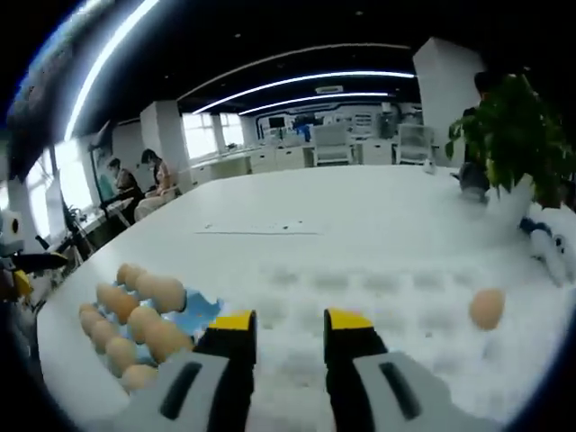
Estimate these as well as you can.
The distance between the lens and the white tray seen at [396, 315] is 0.15m.
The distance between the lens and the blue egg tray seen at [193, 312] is 0.17m.
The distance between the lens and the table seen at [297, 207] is 0.45m.
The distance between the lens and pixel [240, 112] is 5.69m.
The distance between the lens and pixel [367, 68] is 3.17m.
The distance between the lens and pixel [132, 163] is 3.25m.
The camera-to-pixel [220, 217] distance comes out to 0.48m.
